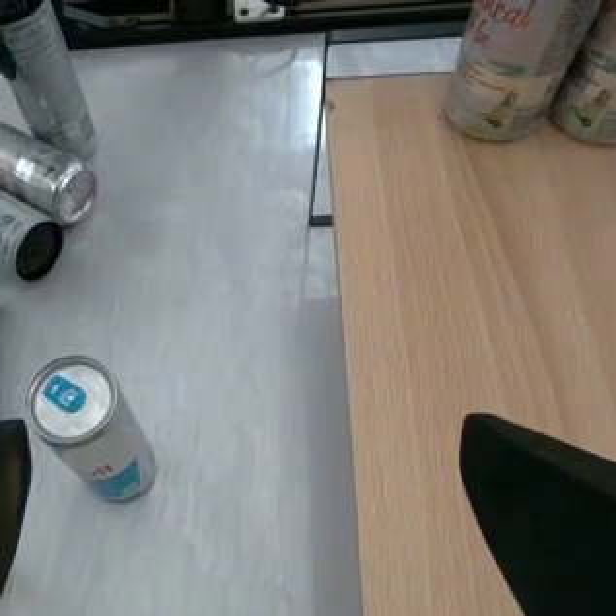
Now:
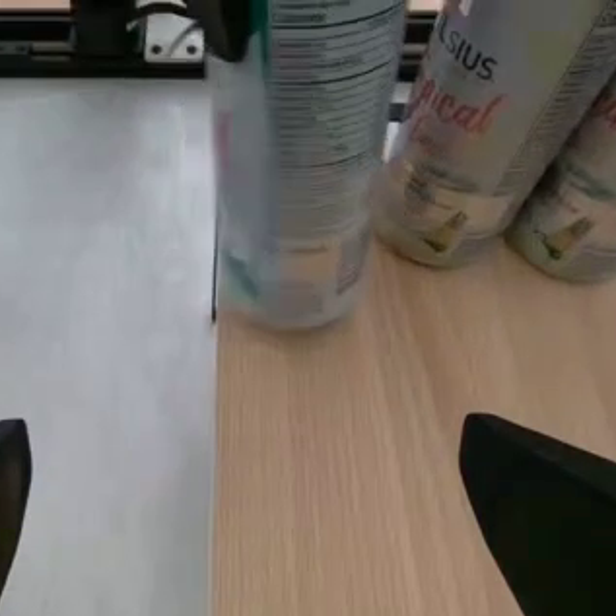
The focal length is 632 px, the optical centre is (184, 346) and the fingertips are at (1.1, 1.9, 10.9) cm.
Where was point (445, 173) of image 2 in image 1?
[499, 63]
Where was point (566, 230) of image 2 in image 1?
[593, 101]
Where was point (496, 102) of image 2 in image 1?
[533, 3]
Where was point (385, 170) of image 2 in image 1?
[456, 74]
